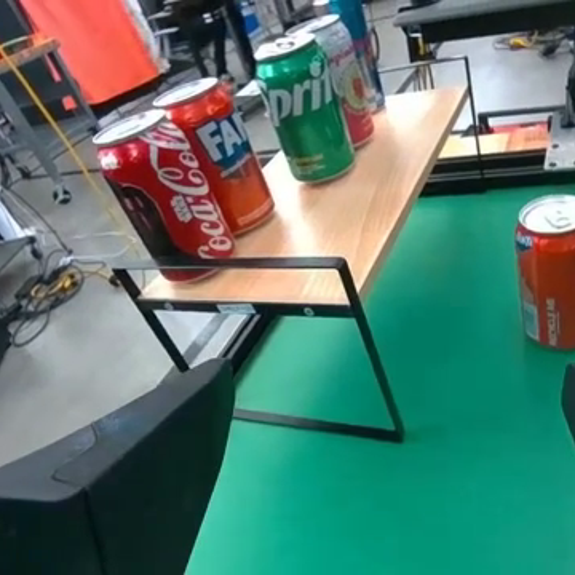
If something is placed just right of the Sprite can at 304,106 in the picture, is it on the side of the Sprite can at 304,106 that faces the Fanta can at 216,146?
no

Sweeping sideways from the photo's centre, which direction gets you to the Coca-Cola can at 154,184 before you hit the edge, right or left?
left

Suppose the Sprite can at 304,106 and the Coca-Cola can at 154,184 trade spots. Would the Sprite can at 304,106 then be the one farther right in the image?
no

